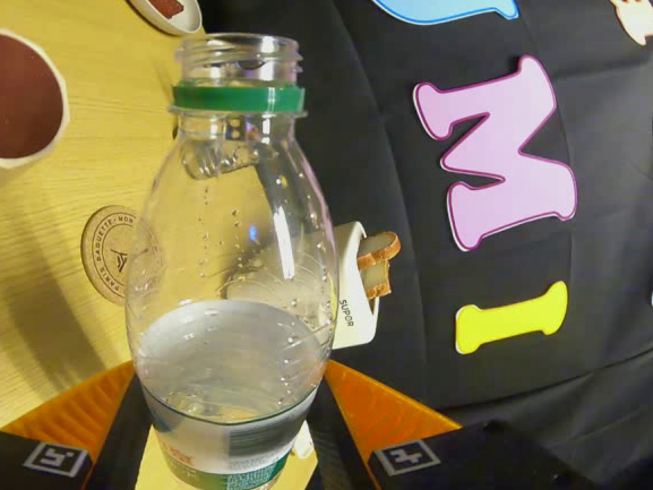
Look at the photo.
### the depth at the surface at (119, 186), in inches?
11.7

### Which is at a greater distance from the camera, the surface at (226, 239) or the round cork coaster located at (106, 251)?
round cork coaster located at (106, 251)

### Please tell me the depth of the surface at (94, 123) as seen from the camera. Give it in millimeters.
286

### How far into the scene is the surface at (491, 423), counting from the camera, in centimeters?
8.8

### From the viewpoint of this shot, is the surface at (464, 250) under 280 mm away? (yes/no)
No.

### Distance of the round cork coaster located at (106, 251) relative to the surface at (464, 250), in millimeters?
626

